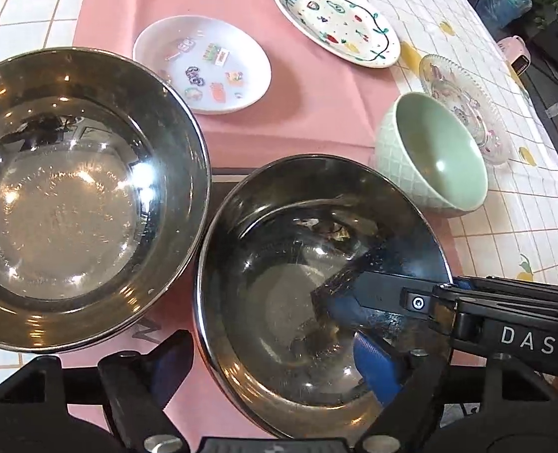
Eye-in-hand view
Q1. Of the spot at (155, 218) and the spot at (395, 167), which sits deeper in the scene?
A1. the spot at (395, 167)

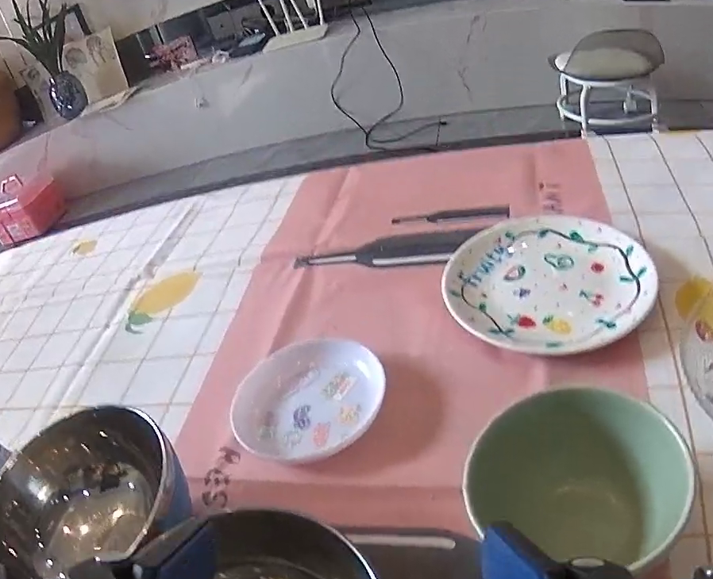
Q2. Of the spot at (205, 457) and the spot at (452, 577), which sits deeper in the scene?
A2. the spot at (205, 457)

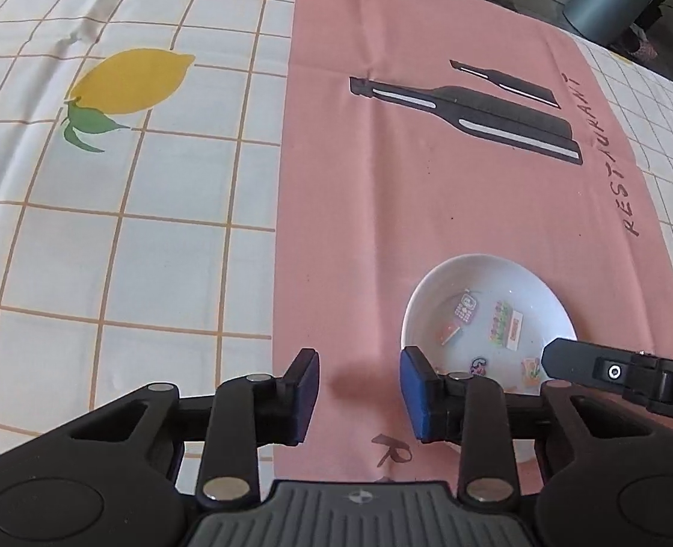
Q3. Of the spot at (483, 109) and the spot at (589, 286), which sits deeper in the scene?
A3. the spot at (483, 109)

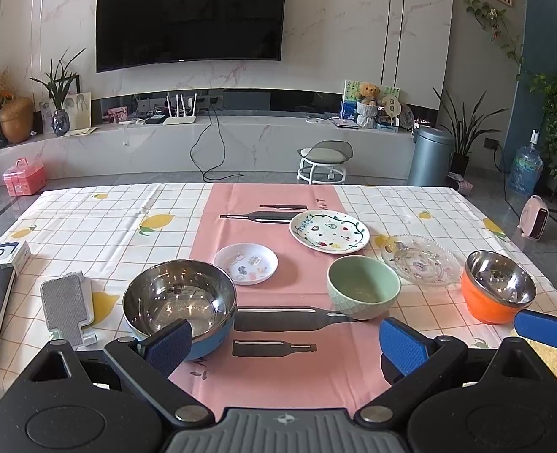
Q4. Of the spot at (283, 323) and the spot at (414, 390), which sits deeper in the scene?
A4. the spot at (283, 323)

